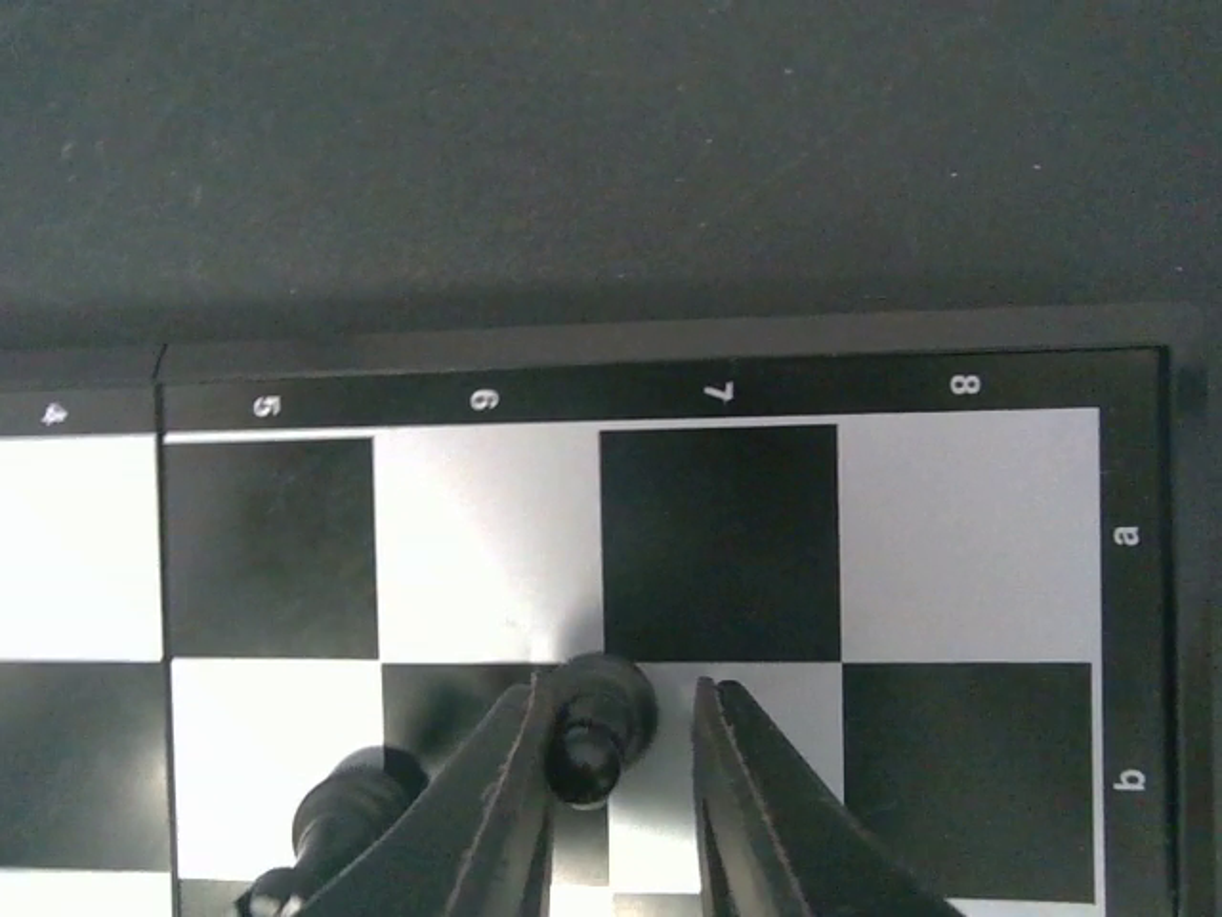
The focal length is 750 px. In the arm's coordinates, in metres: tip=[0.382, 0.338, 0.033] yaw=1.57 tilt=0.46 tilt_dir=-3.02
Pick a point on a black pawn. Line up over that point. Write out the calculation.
Black pawn: pixel (608, 702)
Where the gripper would land: (624, 721)
Error right in the image ≈ -0.002 m
Error up in the image ≈ 0.003 m
Image right, in the arm's axes = (cos(yaw), sin(yaw)) = (cos(1.57), sin(1.57)) = (0.001, 1.000)
Image up, in the arm's axes = (-sin(yaw), cos(yaw)) = (-1.000, 0.001)
Move = error right × image right + error up × image up = -0.002 × (0.001, 1.000) + 0.003 × (-1.000, 0.001) = (-0.003, -0.002) m
Target = tip + move = (0.382, 0.338) + (-0.003, -0.002) = (0.379, 0.336) m
Length of the move = √((-0.003)² + (-0.002)²) = 0.004 m
Lined up already (within 0.02 m)? 0.004 < 0.02, so yes
